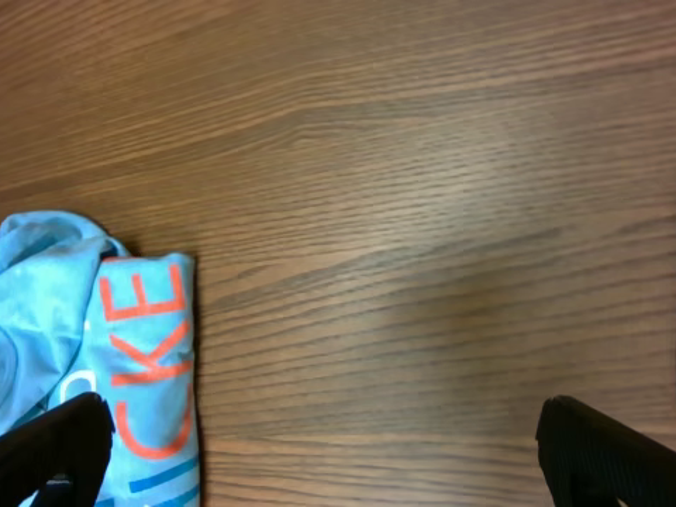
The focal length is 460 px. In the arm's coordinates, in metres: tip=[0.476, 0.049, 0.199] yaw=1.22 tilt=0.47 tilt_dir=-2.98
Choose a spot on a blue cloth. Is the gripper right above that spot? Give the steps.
Blue cloth: at (61, 314)
Where the gripper would land: (403, 300)
Gap right in the picture: about -0.232 m
Gap up in the picture: about -0.016 m
Picture right, in the arm's axes = (cos(yaw), sin(yaw)) = (cos(1.22), sin(1.22)) = (0.344, 0.939)
Picture up, in the arm's axes = (-sin(yaw), cos(yaw)) = (-0.939, 0.344)
Move = gap right * picture right + gap up * picture up = -0.232 * (0.344, 0.939) + (-0.016) * (-0.939, 0.344) = (-0.065, -0.223) m
Target = tip + move = (0.476, 0.049) + (-0.065, -0.223) = (0.411, -0.174) m
Length of the move = sqrt((-0.065)^2 + (-0.223)^2) = 0.232 m
Lined up (within 0.02 m)? 0.232 >= 0.02, so no
